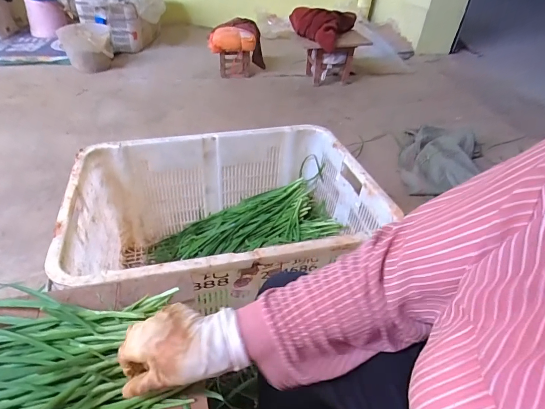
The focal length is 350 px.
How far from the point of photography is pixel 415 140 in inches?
63.88

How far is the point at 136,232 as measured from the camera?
1064mm

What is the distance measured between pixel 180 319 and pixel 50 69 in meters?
2.35

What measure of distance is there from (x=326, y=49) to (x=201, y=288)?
1.80 m

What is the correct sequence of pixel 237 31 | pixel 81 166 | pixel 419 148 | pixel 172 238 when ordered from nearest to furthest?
pixel 81 166, pixel 172 238, pixel 419 148, pixel 237 31

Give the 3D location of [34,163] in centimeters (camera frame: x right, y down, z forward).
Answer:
(-101.7, -17.5, 141.7)

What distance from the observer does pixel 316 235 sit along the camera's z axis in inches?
37.63

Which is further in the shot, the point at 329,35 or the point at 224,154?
the point at 329,35

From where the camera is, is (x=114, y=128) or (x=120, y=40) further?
(x=120, y=40)

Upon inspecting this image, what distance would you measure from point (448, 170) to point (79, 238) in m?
1.34

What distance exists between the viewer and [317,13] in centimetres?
186.6

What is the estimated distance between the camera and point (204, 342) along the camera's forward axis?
0.35 meters

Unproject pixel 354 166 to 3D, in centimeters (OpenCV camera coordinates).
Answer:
(19.3, -8.9, 85.8)

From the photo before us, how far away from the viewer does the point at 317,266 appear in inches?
28.00

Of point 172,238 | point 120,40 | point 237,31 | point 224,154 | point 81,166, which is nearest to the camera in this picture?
point 81,166

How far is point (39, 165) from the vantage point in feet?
4.61

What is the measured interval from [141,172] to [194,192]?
16.7 centimetres

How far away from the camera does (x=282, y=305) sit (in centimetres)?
36.7

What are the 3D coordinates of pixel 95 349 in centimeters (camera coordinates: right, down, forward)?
(-21.4, 17.5, 40.8)

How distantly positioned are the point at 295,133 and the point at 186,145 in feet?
1.02

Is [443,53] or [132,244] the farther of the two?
[443,53]

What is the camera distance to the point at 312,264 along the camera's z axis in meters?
0.70

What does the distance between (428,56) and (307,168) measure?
1.97 m
